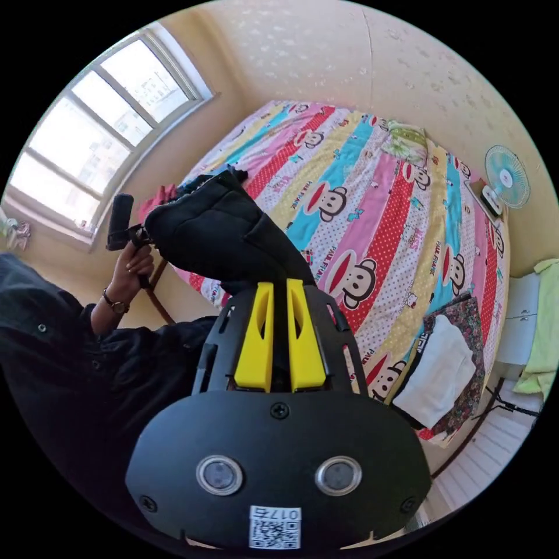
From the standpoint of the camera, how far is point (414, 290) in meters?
0.460

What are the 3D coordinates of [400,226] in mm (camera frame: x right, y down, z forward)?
(470, -230, 507)

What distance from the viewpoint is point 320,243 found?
0.581m

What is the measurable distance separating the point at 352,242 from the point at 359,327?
0.303 m

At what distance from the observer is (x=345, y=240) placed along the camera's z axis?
0.560 m

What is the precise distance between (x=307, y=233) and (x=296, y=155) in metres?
0.483

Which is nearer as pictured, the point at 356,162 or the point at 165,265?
the point at 356,162

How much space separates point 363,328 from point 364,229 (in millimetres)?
359

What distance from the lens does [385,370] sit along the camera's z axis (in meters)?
0.443

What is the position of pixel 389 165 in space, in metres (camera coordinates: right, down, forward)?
(0.538, -0.586, 0.559)

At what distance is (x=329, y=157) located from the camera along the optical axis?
63.8cm

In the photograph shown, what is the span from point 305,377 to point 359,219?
64.9 centimetres

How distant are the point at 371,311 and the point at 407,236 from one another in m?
0.329

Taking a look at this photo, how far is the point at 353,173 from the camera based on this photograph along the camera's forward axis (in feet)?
1.956

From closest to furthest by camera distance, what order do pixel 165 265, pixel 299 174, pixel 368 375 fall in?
pixel 368 375 → pixel 299 174 → pixel 165 265

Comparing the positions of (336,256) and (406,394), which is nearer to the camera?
(406,394)

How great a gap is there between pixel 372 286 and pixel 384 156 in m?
0.704

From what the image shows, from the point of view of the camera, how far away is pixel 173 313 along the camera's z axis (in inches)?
59.94

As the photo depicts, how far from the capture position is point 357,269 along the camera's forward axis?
0.528 meters

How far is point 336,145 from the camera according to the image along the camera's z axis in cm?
64.3

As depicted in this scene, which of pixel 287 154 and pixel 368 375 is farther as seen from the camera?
pixel 287 154

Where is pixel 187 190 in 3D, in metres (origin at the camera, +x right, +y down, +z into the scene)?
(-0.484, -0.497, 0.685)

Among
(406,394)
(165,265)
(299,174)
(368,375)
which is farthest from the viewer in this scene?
(165,265)
